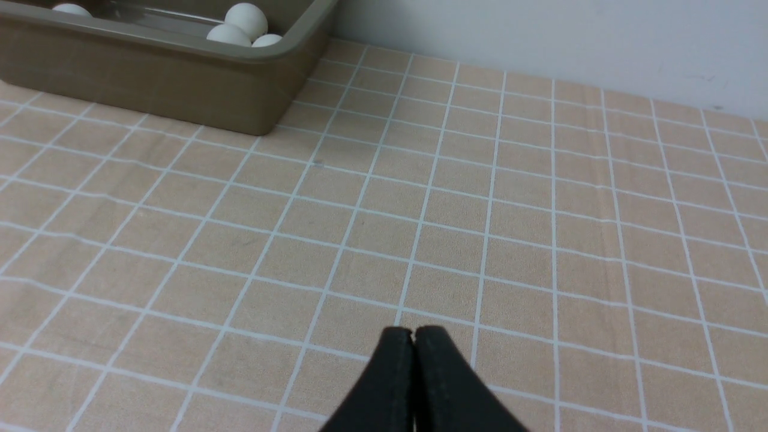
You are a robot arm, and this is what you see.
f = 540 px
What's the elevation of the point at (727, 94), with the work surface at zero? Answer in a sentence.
Relative to the work surface, the height of the point at (727, 94) is 1.7 cm.
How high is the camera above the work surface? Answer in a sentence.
The camera is 27.1 cm above the work surface.
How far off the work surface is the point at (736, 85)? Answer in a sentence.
The point at (736, 85) is 2.8 cm above the work surface.
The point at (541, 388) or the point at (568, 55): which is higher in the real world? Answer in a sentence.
The one that's higher is the point at (568, 55).
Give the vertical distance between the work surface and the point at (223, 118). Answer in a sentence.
Measured up from the work surface, the point at (223, 118) is at 1.6 cm.
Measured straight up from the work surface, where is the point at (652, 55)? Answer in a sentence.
Measured up from the work surface, the point at (652, 55) is at 4.1 cm.
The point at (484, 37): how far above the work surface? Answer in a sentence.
The point at (484, 37) is 2.8 cm above the work surface.
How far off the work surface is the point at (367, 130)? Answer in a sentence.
The point at (367, 130) is 0.0 cm above the work surface.
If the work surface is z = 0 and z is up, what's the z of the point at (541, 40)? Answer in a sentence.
Measured up from the work surface, the point at (541, 40) is at 3.6 cm.
